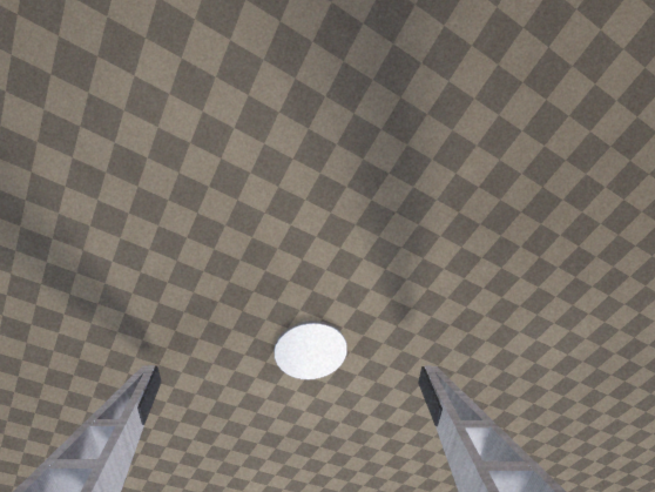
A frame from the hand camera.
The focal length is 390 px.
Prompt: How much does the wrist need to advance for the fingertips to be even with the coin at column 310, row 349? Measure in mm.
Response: Something like 9 millimetres.

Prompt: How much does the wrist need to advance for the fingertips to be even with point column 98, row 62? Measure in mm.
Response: Something like 6 millimetres.

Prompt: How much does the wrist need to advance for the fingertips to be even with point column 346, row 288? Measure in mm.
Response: Something like 11 millimetres.

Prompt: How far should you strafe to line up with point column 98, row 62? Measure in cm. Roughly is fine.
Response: 4 centimetres left, more or less.

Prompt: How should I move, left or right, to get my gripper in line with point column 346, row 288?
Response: From what I can see, right.

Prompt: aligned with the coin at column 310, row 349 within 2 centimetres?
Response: Yes

